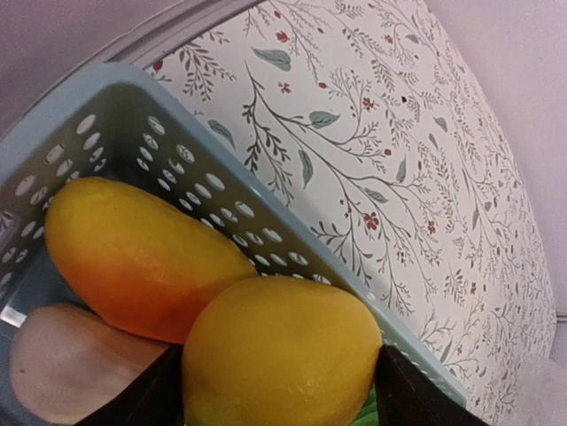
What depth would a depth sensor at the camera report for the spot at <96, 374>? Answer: Roughly 0.088 m.
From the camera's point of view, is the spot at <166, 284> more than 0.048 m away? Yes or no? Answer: Yes.
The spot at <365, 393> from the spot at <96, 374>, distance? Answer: Best guess: 0.097 m.
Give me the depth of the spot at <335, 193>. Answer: 0.224 m, roughly.
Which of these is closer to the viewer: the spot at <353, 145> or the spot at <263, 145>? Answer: The spot at <263, 145> is the nearer one.
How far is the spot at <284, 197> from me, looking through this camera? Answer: Looks like 0.202 m.
